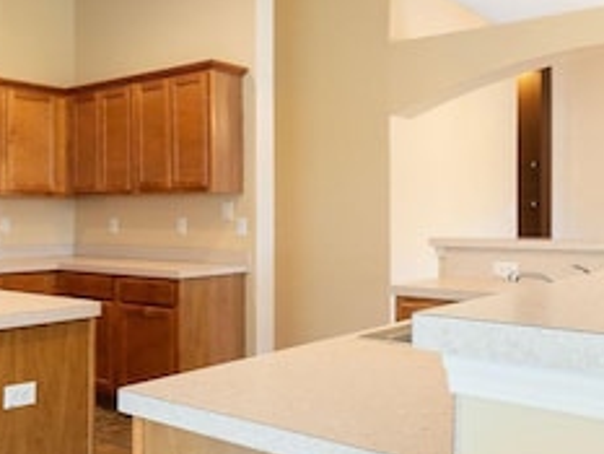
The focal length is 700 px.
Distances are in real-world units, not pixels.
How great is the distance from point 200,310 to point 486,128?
4.01m

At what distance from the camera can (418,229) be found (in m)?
5.74

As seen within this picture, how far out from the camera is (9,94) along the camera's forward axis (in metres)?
4.75

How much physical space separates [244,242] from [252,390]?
3343 millimetres

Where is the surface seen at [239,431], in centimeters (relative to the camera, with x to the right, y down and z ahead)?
(-10, 32, 111)

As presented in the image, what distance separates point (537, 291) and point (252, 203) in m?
3.53

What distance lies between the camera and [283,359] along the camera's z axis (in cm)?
157

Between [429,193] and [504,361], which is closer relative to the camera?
[504,361]

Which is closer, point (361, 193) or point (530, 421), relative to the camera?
point (530, 421)

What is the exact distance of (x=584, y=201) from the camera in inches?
330

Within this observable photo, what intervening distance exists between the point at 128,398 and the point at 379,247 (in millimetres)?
4059

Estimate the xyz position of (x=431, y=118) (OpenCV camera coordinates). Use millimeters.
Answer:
(1028, -907, 6022)

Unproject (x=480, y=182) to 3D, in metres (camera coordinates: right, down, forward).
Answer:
(1.66, -0.43, 7.05)

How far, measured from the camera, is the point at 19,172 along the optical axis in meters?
4.82

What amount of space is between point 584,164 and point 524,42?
401 centimetres

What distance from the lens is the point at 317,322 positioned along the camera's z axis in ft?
18.1

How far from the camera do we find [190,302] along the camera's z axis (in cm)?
419

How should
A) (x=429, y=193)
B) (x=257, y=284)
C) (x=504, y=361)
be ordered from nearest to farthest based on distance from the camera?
(x=504, y=361) → (x=257, y=284) → (x=429, y=193)

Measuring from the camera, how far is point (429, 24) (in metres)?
5.89

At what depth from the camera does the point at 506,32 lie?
488 cm

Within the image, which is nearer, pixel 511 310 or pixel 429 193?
pixel 511 310

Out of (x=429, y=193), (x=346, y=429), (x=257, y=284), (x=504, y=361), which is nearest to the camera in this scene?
(x=504, y=361)

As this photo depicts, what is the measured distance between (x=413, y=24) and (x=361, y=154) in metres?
1.15
